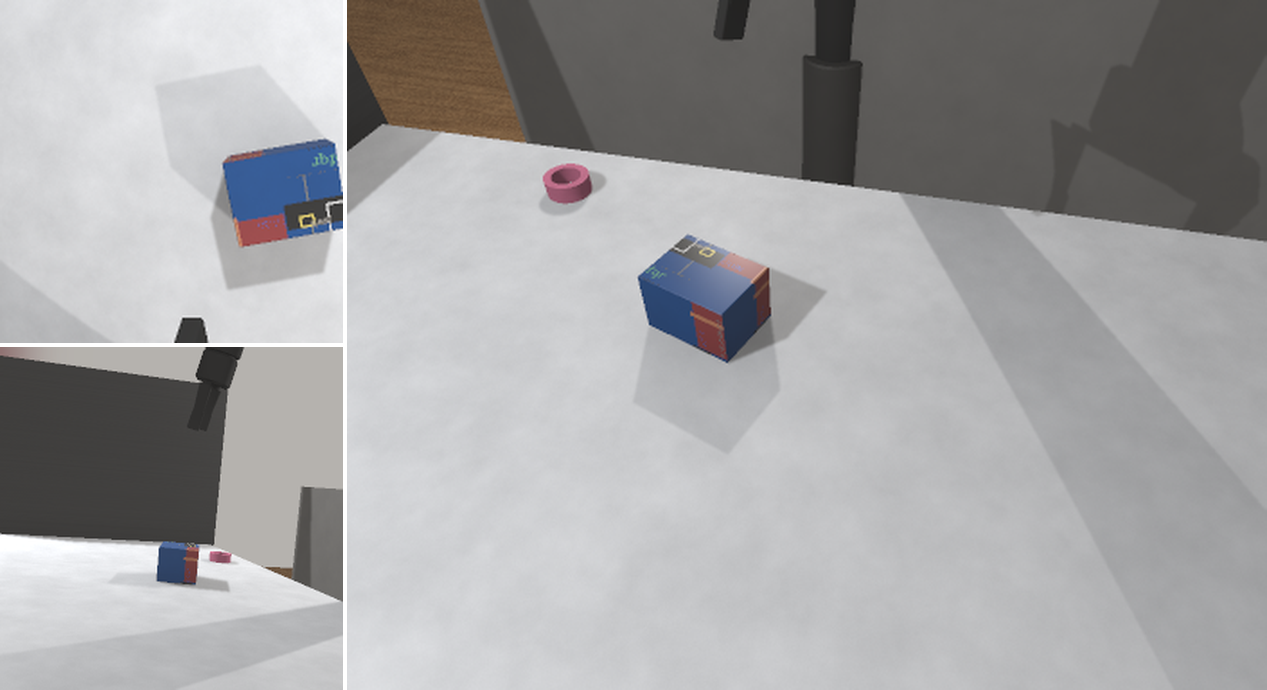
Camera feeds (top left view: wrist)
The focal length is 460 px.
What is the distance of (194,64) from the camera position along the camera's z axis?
401mm

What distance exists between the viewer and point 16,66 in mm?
437

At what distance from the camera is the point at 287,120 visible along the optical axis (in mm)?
390

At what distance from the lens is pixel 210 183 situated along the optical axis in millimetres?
411

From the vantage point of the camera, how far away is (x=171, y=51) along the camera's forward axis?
0.403m

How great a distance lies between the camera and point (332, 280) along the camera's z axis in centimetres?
40.0

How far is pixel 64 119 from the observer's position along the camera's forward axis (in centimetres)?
43.2

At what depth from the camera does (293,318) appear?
413 millimetres

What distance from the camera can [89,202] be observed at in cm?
43.8
